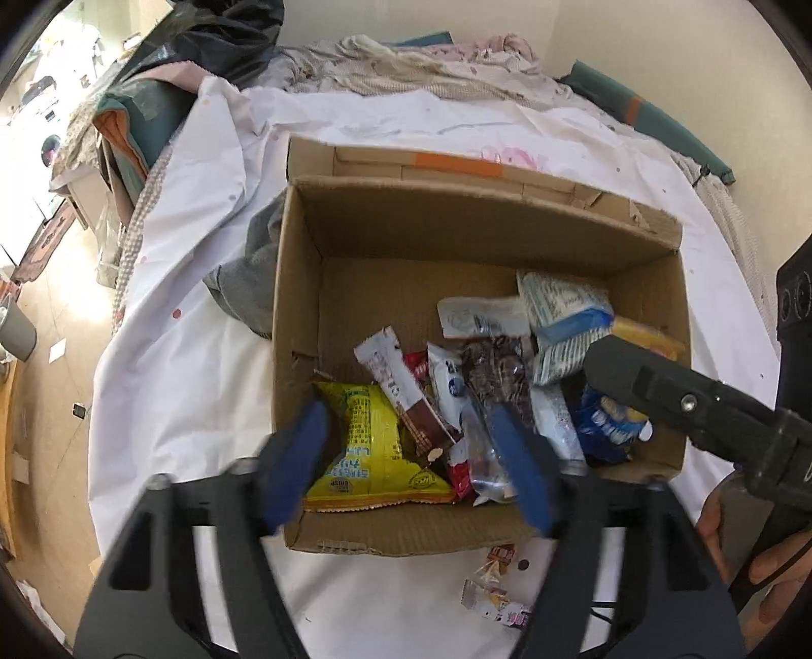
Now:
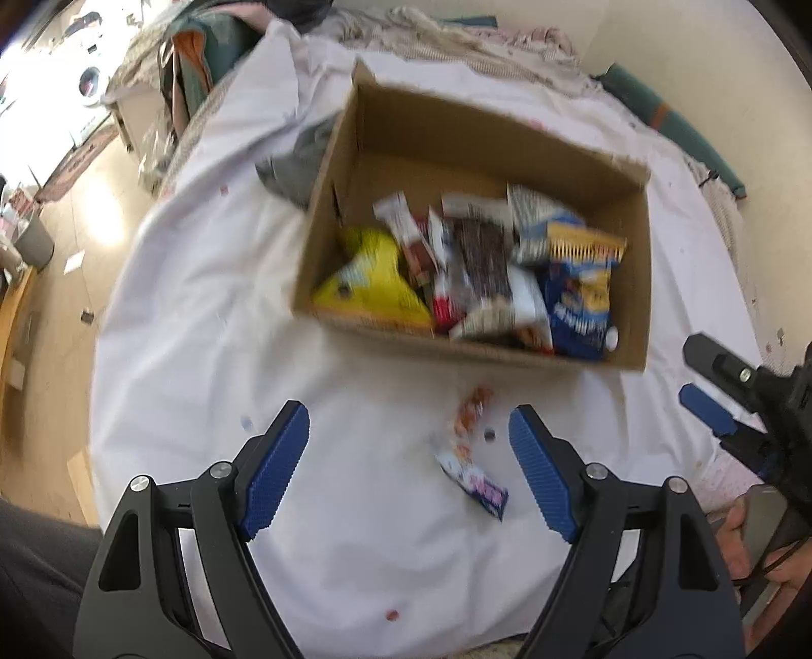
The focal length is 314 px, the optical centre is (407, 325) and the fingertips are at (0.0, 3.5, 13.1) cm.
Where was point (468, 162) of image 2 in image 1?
[463, 253]
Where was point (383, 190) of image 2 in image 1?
[364, 316]
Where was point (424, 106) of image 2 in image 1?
[389, 197]
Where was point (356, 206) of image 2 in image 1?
[332, 339]
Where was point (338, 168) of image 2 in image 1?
[293, 318]
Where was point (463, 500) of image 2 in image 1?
[503, 630]
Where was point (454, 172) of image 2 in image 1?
[448, 267]
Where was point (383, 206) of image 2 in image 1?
[368, 350]
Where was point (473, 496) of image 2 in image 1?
[512, 626]
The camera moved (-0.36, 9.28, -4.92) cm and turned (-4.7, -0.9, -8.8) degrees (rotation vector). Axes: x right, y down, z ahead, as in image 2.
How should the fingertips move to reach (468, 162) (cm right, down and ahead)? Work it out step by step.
Same point in image 1: (463, 253)
Lens distortion: too large to triangulate
Estimated depth ≈ 27.4 cm
Right of the camera ≈ 5.9 cm
Down from the camera ≈ -15.9 cm
From the fingertips = (right, down, depth) - fingertips = (5.9, -15.9, 27.4) - (0.0, 3.5, 13.1) = (5.9, -19.4, 14.3) cm
Would closing now pinch that exact spot? no
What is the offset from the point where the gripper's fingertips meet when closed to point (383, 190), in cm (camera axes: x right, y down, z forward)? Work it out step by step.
Same point in image 1: (364, 316)
Lens distortion: too large to triangulate
Estimated depth ≈ 27.9 cm
Right of the camera ≈ -2.3 cm
Down from the camera ≈ -12.8 cm
From the fingertips = (right, down, depth) - fingertips = (-2.3, -12.8, 27.9) - (0.0, 3.5, 13.1) = (-2.3, -16.3, 14.8) cm
Would closing now pinch that exact spot? no
